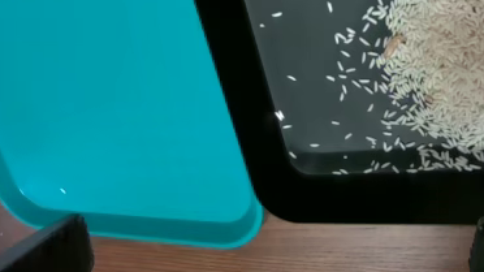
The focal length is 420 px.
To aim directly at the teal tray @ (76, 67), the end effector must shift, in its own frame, down.
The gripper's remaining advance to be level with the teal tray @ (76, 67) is 24.6 cm.
